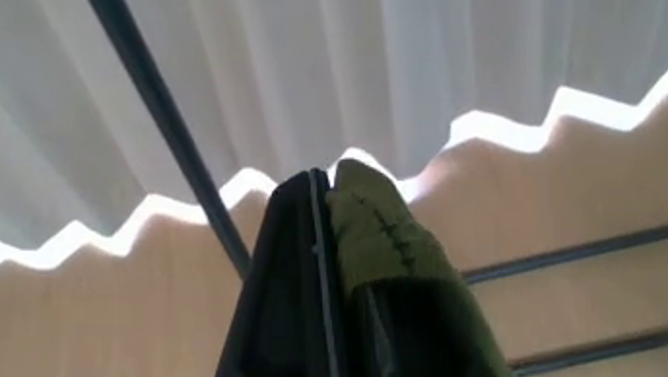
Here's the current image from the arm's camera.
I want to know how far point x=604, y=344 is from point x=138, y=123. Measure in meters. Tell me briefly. They're about 0.786 m apart.
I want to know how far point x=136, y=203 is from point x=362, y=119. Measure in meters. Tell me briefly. They're about 0.456 m apart.
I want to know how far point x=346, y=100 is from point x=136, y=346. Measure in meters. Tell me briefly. They're about 0.550 m apart.
